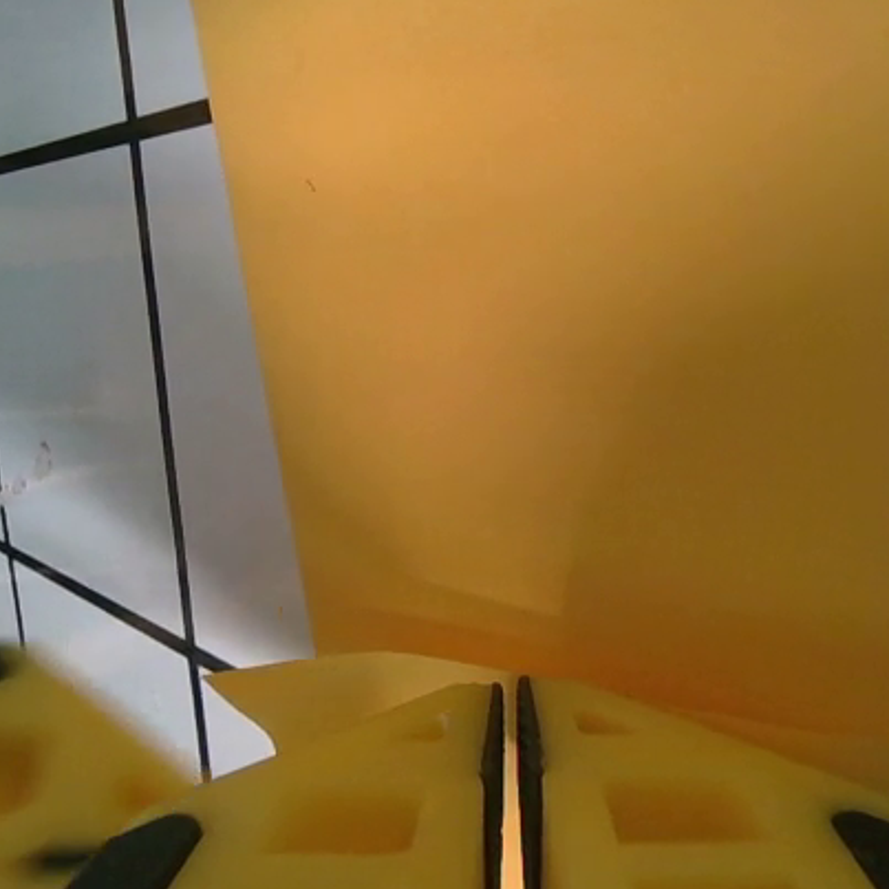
Measured from the fingertips in the gripper frame, the orange paper at (607,263) lies 9 mm right, 46 mm up and 18 mm forward.
